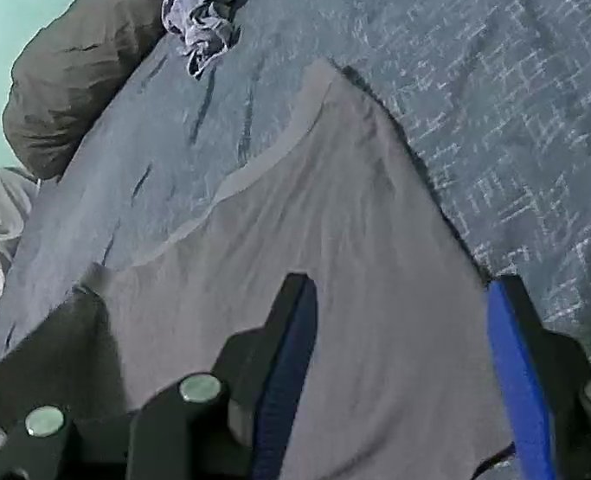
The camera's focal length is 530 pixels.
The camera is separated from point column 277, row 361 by 9.9 cm.
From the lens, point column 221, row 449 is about 8.1 cm away.
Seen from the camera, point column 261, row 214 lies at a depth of 31.3 cm.
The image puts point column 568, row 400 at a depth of 7.6 cm.
